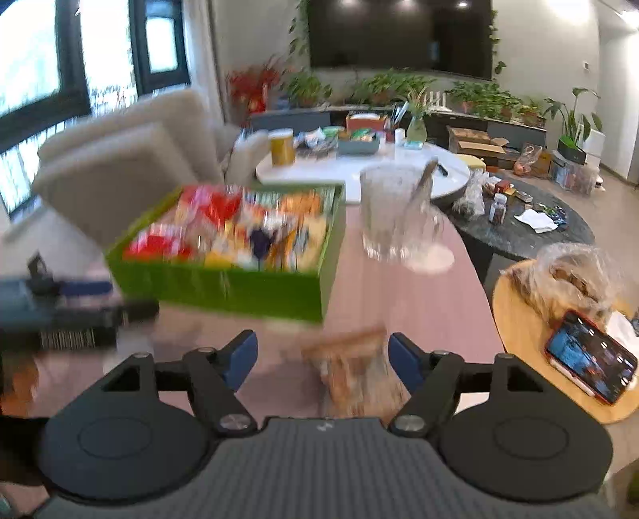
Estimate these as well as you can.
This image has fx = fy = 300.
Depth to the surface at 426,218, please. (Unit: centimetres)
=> I'd estimate 33.3 centimetres.
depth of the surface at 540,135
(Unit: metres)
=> Depth: 1.940 metres.
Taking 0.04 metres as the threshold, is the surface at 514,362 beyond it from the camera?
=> Yes
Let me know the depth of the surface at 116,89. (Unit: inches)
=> Estimated at 49.3 inches.
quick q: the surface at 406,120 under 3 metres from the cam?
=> Yes
